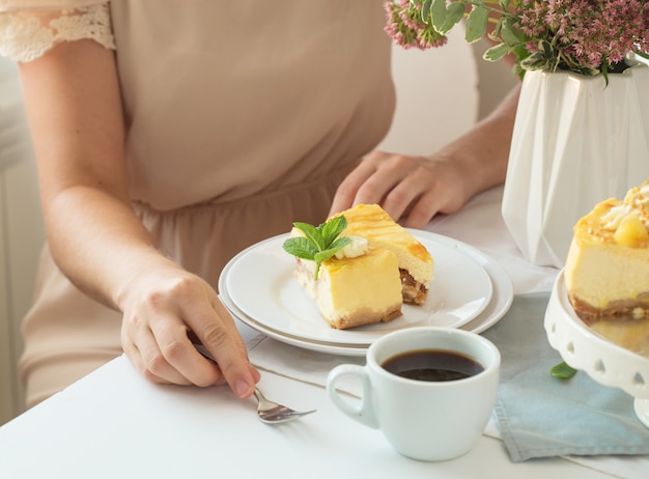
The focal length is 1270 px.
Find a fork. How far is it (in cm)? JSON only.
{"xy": [263, 403], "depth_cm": 90.3}
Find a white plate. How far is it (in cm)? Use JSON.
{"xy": [358, 340], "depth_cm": 96.0}
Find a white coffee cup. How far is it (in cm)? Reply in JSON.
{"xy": [424, 401], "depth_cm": 82.1}
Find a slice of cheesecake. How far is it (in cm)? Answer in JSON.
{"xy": [355, 288], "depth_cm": 97.7}
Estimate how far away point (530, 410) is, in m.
0.890
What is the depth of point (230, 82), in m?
1.339
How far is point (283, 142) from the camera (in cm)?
140.7
